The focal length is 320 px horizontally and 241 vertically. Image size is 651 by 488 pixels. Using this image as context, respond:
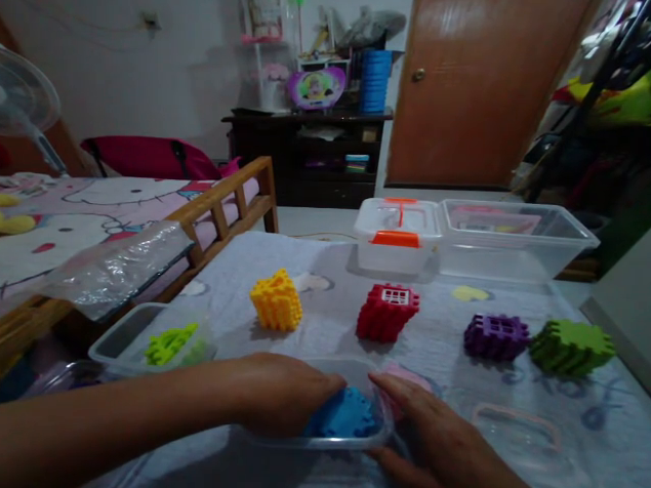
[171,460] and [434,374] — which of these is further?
[434,374]

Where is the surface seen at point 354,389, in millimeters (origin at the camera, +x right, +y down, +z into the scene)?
(29, 198, 320)

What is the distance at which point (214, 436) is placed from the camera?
298 millimetres

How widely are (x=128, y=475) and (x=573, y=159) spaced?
2.65 m

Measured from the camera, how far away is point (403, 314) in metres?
0.37

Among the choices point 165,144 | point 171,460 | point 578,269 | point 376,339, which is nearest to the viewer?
point 171,460

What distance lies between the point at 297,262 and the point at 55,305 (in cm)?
37.5

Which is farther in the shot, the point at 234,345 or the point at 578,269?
the point at 578,269

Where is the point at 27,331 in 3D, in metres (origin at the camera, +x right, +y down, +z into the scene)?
(-0.352, 0.137, 0.338)

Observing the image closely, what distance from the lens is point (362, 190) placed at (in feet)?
6.45

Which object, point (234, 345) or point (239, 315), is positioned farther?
point (239, 315)

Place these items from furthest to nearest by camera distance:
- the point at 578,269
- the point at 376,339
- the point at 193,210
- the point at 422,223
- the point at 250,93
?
the point at 250,93, the point at 578,269, the point at 193,210, the point at 422,223, the point at 376,339

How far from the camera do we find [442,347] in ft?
1.39

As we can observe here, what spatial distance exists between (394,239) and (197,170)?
110.3 cm

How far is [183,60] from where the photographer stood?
189.9 centimetres

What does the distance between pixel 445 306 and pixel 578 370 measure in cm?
17.1

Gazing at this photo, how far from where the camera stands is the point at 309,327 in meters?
0.45

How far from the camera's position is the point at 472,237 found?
53.9 cm

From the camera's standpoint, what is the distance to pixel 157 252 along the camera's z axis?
1.757ft

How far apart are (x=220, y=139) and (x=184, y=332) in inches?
84.98

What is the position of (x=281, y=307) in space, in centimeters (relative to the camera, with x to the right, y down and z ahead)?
(-5.8, 10.8, 40.2)

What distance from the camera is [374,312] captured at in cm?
38.1

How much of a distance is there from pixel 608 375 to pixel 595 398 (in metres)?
0.05
